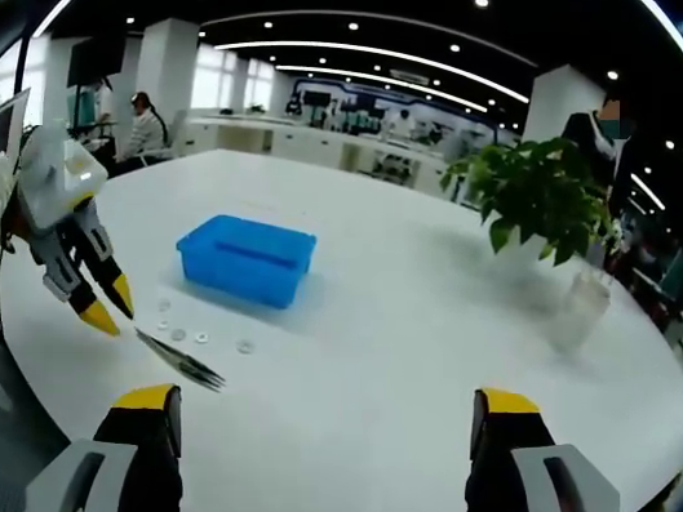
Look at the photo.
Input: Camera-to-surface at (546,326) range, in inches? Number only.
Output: 15.9
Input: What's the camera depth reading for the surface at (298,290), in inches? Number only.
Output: 14.5
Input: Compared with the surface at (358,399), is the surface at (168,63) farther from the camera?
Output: Yes.
